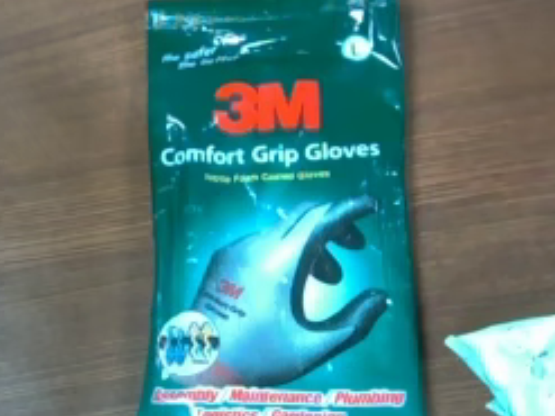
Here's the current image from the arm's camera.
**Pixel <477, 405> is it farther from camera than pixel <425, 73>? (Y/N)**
N

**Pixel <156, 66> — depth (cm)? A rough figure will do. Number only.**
41

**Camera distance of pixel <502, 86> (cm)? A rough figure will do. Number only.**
42

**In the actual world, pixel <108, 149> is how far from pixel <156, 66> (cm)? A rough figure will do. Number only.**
5

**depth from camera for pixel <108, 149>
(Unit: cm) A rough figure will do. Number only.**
41

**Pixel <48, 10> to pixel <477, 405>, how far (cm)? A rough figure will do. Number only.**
34

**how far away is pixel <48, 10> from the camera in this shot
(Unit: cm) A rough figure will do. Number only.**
45

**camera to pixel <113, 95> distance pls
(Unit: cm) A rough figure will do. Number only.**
43

